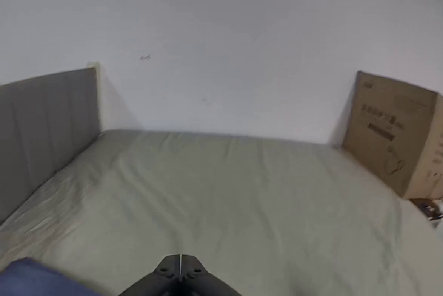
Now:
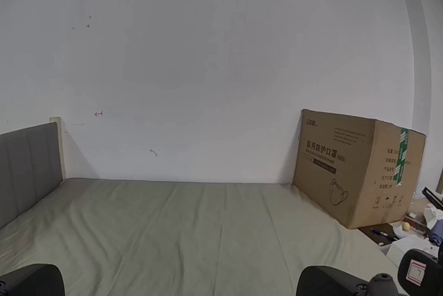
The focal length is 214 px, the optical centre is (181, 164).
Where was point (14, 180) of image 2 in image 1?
[51, 131]
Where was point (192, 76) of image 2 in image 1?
[250, 22]
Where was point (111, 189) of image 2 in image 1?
[161, 141]
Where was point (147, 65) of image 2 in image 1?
[201, 8]
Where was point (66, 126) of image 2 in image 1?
[106, 72]
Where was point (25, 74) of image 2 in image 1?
[55, 19]
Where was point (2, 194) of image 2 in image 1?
[38, 148]
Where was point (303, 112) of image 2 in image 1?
[359, 73]
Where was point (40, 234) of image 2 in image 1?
[88, 193]
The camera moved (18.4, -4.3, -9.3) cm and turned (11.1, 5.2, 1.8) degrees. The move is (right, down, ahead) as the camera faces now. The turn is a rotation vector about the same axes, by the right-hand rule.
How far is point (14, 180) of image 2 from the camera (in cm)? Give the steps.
In image 1: (51, 131)
Lens distortion: too large to triangulate
Depth by eye ≈ 74.6 cm
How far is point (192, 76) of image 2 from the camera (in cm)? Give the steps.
In image 1: (250, 22)
Lens distortion: too large to triangulate
Depth by eye ≈ 114.5 cm
